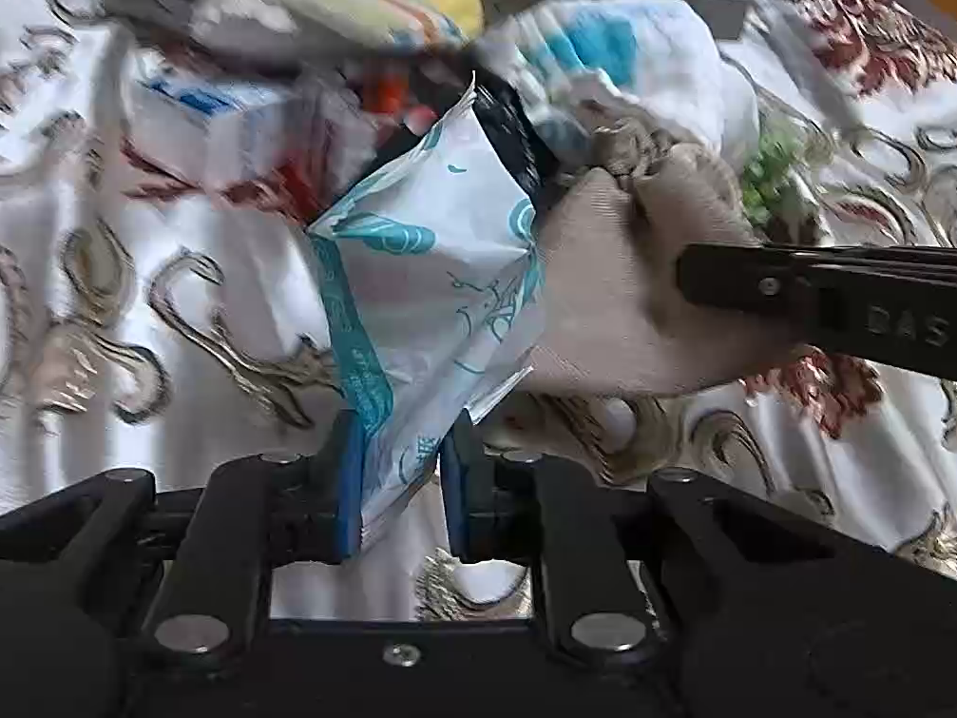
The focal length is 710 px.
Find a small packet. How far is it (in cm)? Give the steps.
Position in the image: (428, 268)
Opposite edges: (330, 330), (538, 294)
Size in pixels = sqrt((538 - 330)^2 + (330 - 294)^2) = 211 px
Real size: about 4.1 cm
Depth = focal length * real size / size in pixels = 710 * 4.1 / 211 = 13.8 cm
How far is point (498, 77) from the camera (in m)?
0.310
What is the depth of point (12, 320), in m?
0.201
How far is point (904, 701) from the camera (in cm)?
4.0
